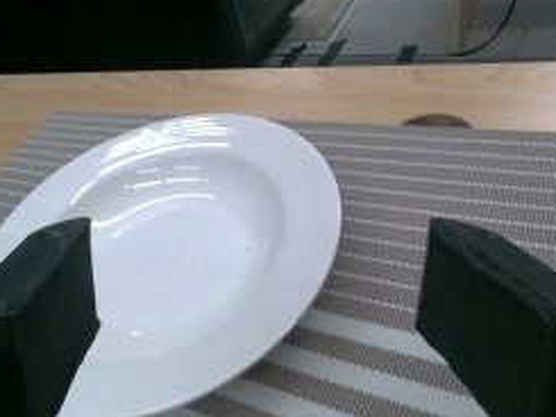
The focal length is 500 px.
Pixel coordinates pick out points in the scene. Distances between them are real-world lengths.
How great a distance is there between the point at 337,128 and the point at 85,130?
23.3 cm

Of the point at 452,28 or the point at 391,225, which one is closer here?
the point at 391,225

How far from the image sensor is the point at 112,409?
0.641 feet

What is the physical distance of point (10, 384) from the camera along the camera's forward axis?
6.3 centimetres

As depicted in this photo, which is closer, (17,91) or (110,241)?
(110,241)

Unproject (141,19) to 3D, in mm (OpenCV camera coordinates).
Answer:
(-393, -545, 1390)

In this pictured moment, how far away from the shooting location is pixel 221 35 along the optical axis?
57.15 inches

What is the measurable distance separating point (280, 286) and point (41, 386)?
0.161 m

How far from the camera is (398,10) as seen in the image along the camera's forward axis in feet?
5.938

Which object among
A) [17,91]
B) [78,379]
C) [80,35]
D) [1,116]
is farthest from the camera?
[80,35]

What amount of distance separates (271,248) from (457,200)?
106 mm

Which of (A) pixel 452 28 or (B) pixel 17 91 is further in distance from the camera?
(A) pixel 452 28

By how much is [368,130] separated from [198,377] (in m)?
0.210

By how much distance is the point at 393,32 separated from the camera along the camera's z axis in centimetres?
171.0

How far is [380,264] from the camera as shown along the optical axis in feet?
0.860

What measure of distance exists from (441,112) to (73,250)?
11.86 inches

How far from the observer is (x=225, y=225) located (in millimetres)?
293

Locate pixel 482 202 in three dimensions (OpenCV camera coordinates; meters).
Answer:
(0.107, -0.003, 0.277)

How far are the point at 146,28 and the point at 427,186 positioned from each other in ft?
4.300

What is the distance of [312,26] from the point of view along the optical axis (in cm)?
189.1

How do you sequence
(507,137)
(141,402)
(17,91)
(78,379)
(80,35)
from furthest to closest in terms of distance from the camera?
(80,35) → (17,91) → (507,137) → (78,379) → (141,402)

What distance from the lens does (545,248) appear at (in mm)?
249

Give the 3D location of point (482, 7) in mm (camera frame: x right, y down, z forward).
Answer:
(640, -637, 1664)
